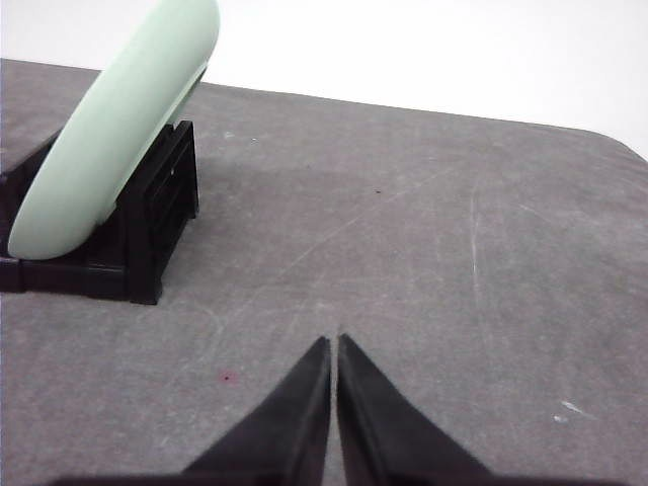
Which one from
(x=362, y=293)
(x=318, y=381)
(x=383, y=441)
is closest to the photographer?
(x=383, y=441)

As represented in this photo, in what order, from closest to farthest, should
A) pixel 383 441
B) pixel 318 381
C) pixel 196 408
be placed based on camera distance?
pixel 383 441
pixel 318 381
pixel 196 408

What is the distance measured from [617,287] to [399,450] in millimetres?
365

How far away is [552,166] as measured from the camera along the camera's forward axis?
57.0 cm

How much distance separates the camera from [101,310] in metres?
0.280

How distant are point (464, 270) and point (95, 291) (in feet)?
0.855

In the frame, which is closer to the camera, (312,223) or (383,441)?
(383,441)

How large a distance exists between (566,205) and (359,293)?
0.286 m

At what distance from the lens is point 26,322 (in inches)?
10.43

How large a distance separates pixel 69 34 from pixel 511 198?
63.7cm

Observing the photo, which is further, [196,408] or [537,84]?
[537,84]

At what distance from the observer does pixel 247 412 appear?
233mm

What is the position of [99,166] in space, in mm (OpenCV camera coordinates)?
(-106, -34, 210)

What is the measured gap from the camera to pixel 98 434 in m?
0.214

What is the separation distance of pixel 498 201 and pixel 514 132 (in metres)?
0.252

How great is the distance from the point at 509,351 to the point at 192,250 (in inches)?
9.07

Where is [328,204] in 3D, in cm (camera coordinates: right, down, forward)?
(-0.4, -3.5, 42.4)

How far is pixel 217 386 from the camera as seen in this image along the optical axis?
24.4 centimetres

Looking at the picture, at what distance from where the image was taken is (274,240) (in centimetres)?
36.4

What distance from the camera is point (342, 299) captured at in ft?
1.032

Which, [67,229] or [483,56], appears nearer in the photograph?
[67,229]

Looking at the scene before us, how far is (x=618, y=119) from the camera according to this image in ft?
2.291

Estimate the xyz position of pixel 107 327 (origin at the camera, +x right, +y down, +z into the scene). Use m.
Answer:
(-0.131, 0.050, 0.269)
